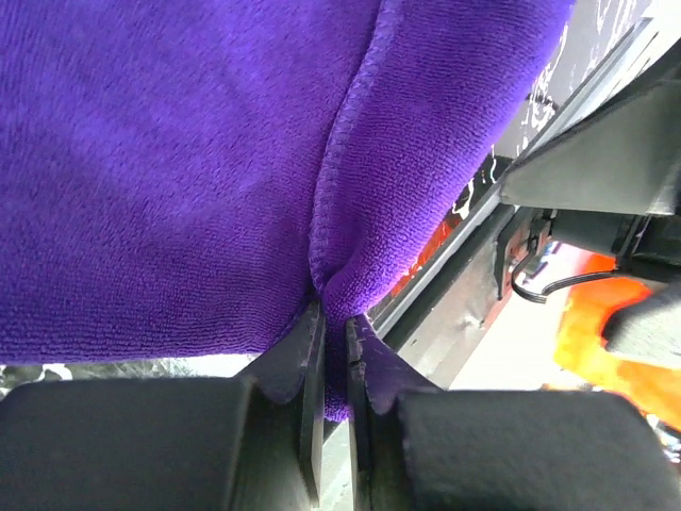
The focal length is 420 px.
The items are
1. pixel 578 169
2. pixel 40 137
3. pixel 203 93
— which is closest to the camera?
pixel 40 137

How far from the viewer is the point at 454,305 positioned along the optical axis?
30.0 centimetres

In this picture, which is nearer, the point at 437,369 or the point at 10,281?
the point at 10,281

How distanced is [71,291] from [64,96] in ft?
0.139

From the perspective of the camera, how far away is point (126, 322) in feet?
0.346

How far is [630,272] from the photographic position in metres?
0.326

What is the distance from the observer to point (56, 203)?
0.088 meters

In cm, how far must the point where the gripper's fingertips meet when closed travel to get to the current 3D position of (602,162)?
11.9

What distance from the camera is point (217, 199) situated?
0.118m

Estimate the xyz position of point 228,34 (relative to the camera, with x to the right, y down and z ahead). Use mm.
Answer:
(-29, -57, 104)

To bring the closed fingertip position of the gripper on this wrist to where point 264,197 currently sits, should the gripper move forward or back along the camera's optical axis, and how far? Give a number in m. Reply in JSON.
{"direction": "back", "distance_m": 0.019}

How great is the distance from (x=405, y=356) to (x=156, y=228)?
0.644ft

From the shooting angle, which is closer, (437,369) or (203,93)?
(203,93)

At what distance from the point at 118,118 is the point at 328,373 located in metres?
0.089

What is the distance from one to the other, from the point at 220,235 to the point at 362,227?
0.044 metres

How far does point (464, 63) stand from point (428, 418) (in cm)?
12.5

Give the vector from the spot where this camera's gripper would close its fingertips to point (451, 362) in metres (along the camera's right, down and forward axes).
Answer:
(0.091, 0.064, 0.187)

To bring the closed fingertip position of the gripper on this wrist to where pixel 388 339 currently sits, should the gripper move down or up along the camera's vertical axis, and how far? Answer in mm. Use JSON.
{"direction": "down", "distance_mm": 30}

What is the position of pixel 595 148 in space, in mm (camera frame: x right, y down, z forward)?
(97, -43, 158)

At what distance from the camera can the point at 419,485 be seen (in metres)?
0.036

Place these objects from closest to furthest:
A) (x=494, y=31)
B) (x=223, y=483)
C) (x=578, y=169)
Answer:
(x=223, y=483), (x=494, y=31), (x=578, y=169)

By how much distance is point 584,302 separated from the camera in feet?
2.274

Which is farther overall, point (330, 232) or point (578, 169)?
point (578, 169)

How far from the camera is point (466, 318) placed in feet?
1.071

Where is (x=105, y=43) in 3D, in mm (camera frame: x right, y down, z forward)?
(-49, -45, 85)

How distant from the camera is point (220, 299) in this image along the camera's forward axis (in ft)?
0.414

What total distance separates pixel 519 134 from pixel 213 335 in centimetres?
24.9
